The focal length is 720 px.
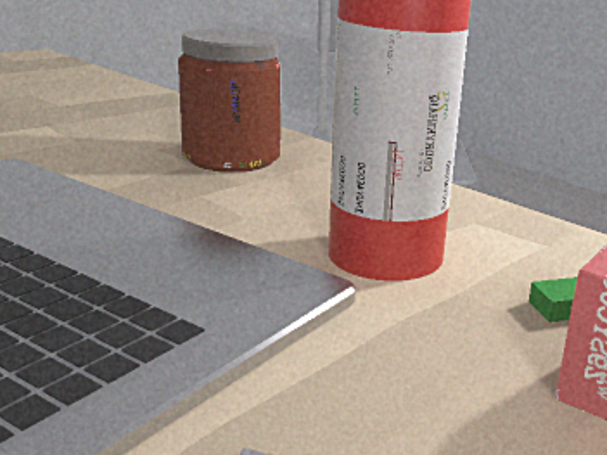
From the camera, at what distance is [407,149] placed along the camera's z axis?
0.40 meters

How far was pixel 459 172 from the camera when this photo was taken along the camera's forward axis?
5.843 feet

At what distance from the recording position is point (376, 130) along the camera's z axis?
0.40 metres

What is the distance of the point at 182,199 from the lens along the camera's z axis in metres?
0.55

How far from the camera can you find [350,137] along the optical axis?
416 mm

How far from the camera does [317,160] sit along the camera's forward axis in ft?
2.13

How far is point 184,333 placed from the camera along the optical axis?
0.36 m

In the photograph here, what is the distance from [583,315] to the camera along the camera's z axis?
11.97 inches
